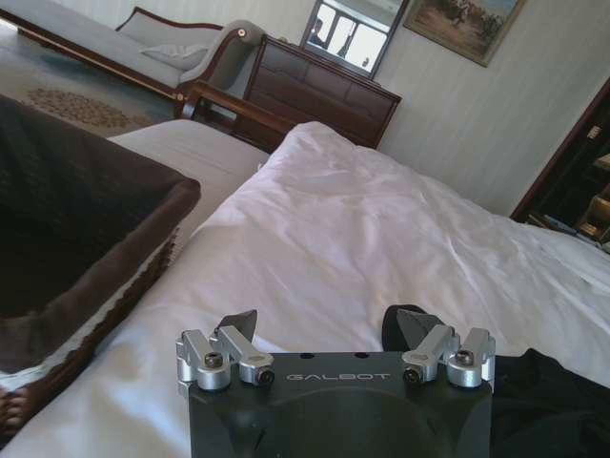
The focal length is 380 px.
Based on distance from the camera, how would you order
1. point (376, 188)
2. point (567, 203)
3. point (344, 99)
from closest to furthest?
point (376, 188) < point (344, 99) < point (567, 203)

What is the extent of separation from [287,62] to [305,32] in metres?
0.453

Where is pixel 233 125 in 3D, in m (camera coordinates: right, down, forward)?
(-0.571, -0.841, 2.926)

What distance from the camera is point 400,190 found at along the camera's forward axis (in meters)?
1.089

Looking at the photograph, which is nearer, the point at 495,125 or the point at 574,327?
the point at 574,327

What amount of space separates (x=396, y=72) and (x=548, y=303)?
2743mm

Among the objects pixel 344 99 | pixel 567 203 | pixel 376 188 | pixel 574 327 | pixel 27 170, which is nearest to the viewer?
pixel 27 170

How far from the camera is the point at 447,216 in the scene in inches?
42.97

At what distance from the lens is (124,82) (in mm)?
3004

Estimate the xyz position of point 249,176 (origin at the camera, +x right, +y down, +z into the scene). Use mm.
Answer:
(-182, -183, 1200)

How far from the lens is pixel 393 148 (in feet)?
10.829

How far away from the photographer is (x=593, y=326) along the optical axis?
771 mm

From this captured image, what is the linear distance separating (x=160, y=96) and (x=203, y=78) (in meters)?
0.517

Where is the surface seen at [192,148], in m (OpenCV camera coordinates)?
(-0.366, -0.272, 1.201)

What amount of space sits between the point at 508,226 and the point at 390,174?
0.589 meters

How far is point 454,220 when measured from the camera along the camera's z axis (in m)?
1.082

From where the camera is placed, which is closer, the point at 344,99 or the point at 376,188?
the point at 376,188

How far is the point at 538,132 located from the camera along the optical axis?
10.345 feet

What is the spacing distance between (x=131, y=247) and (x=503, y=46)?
3.459 metres

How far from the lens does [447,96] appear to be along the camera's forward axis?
3.105 m

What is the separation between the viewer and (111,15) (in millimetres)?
2987

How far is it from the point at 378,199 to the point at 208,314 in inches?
27.08

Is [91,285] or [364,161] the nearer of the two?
[91,285]
